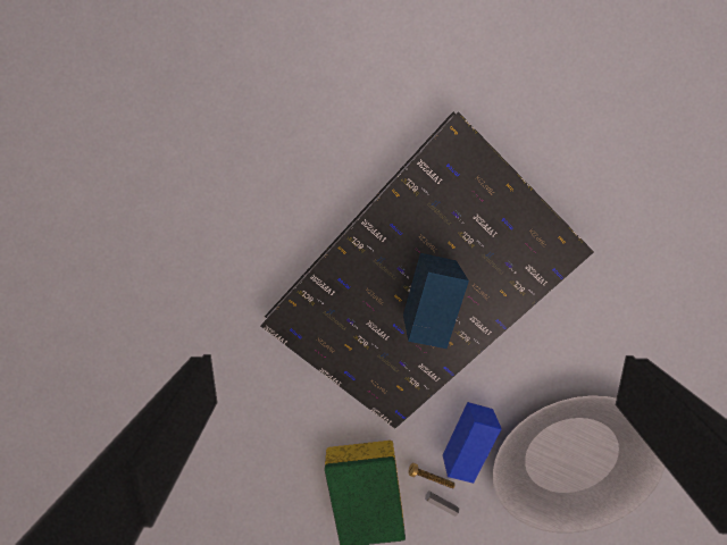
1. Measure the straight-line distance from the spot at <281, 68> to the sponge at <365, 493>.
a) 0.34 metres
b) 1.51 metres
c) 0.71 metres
a)
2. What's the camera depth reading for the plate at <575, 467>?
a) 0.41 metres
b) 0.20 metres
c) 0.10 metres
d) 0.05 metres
a)
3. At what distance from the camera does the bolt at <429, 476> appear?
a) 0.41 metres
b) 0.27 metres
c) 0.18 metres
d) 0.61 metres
a)
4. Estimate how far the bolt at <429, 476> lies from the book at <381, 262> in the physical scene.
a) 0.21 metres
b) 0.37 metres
a)
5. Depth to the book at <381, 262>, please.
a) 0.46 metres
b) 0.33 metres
b)
